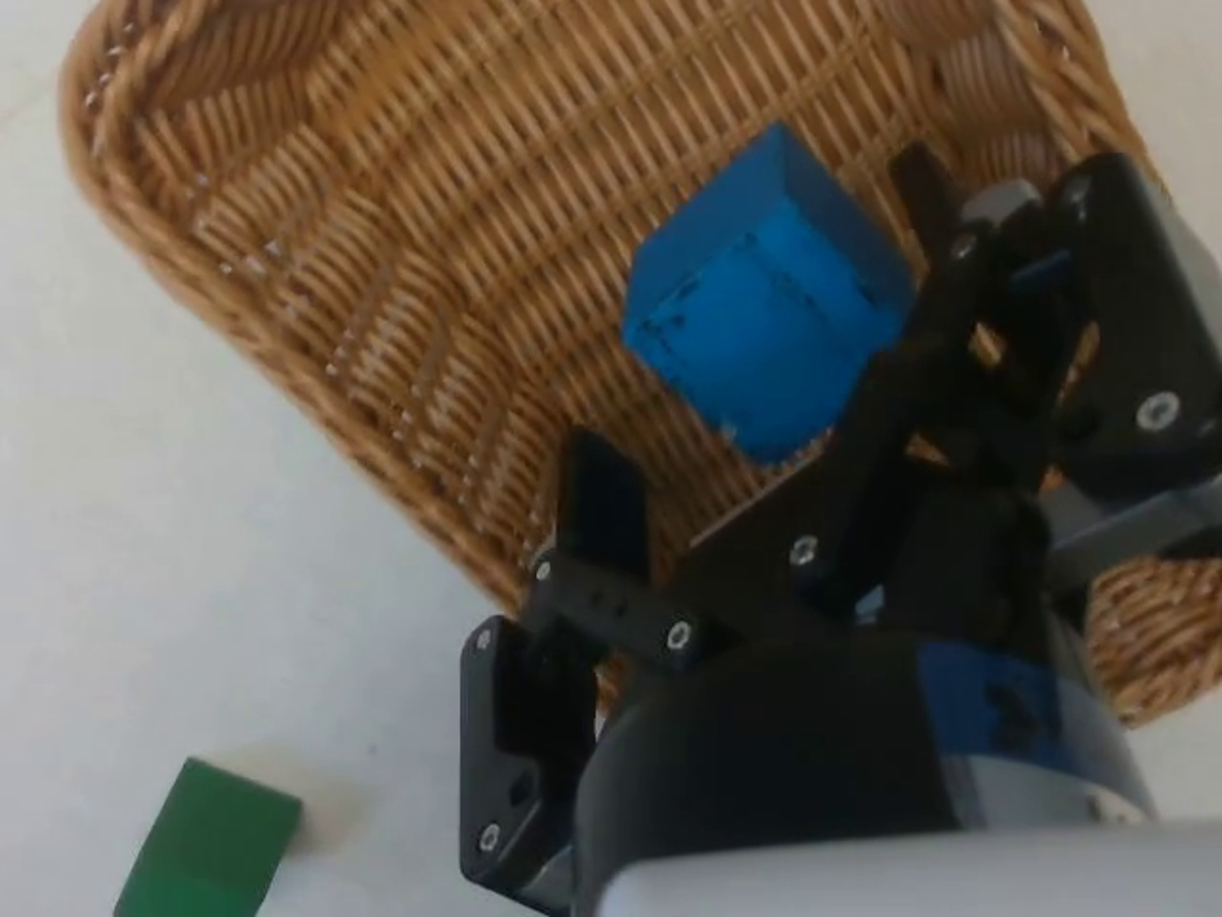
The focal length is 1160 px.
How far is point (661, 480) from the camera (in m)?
0.349
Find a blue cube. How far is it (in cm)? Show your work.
Position in the image: (766, 314)
Endpoints: (675, 391), (866, 215)
Span in pixels = sqrt((866 - 675)**2 + (391 - 215)**2) = 260 px
Actual span ~ 6.0 cm
Depth = focal length * actual span / span in pixels = 1160 * 6.0 / 260 = 26.8 cm
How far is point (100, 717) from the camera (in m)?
0.464
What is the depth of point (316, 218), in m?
0.291
